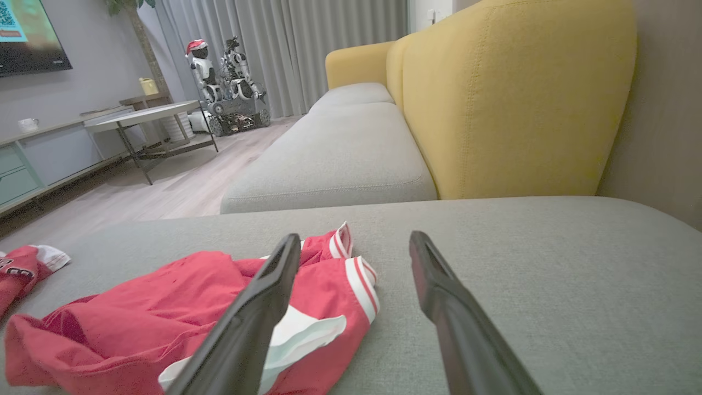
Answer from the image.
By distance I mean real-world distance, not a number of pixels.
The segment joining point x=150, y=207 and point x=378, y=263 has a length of 1.74 metres.
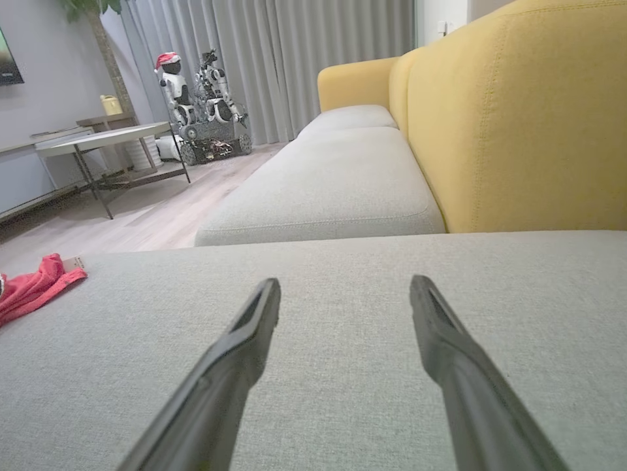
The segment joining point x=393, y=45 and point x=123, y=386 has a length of 3.82 metres.
